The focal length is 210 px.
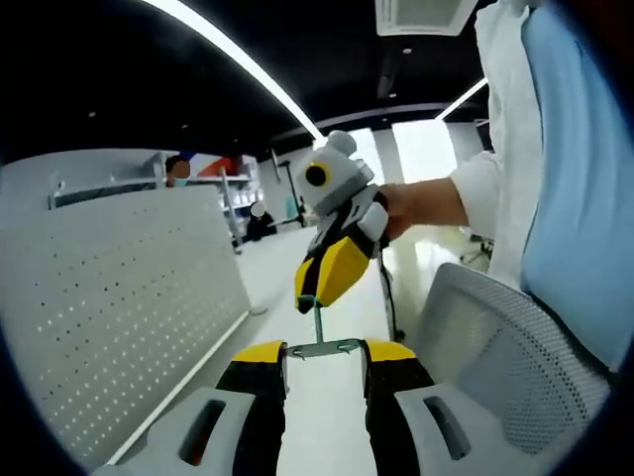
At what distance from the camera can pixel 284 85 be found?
107.99 inches

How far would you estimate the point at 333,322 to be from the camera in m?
0.440

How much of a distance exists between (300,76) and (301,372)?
369.4 cm

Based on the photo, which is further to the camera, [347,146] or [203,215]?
[203,215]

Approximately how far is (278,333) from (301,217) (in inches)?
77.73

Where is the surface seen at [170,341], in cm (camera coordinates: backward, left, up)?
(-29.3, 28.4, -18.8)

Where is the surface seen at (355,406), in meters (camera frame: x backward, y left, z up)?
(-0.219, -0.047, -0.221)

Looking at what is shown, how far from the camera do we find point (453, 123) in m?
4.392

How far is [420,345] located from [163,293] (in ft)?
1.431

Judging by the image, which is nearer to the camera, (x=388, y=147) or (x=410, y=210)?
(x=410, y=210)

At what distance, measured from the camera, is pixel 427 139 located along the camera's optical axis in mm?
4541

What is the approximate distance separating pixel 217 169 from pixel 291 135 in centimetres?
203.4

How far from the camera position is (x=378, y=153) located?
199.49 inches

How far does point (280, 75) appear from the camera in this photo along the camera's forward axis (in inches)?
95.64

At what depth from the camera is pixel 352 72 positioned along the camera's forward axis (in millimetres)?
2753

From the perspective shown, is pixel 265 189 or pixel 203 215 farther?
pixel 265 189

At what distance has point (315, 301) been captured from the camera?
127 mm
